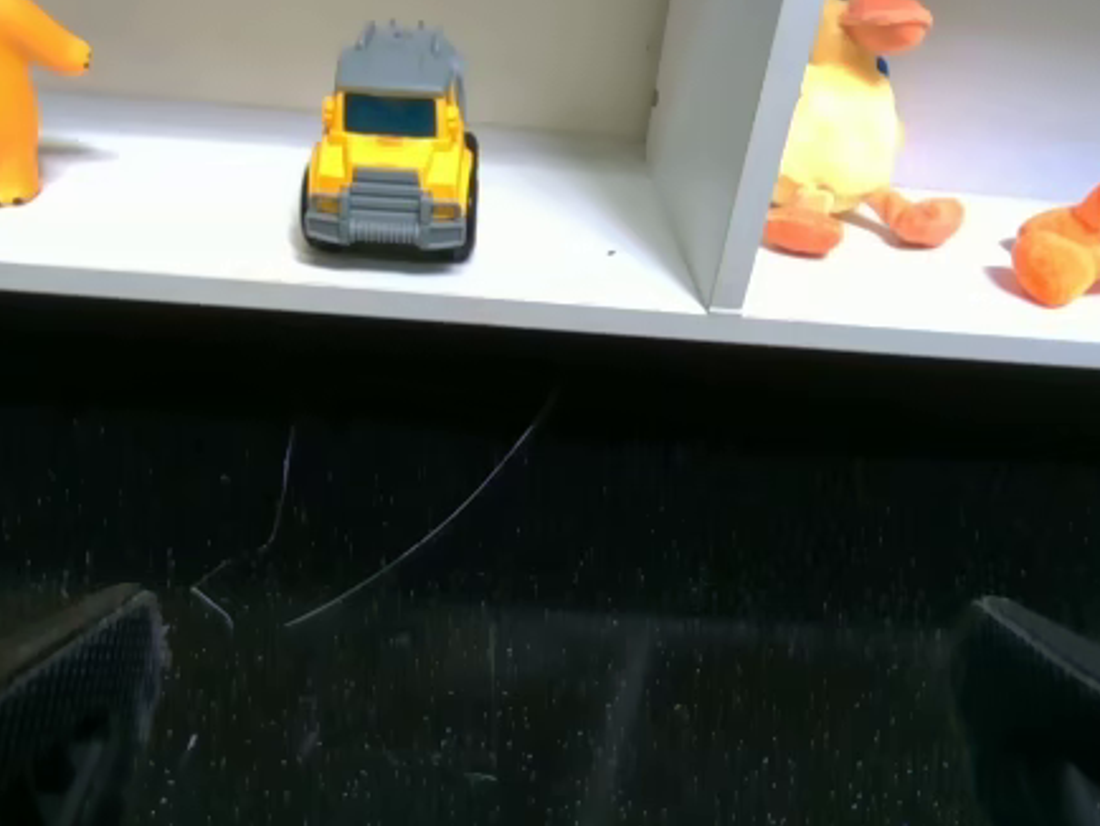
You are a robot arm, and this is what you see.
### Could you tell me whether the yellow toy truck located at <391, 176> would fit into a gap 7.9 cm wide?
Yes

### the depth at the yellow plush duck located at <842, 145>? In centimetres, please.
Approximately 33.8 cm

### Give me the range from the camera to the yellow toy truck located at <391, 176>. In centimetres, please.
Approximately 28.2 cm

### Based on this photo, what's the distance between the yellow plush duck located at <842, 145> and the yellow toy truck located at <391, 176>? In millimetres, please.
Approximately 189 mm

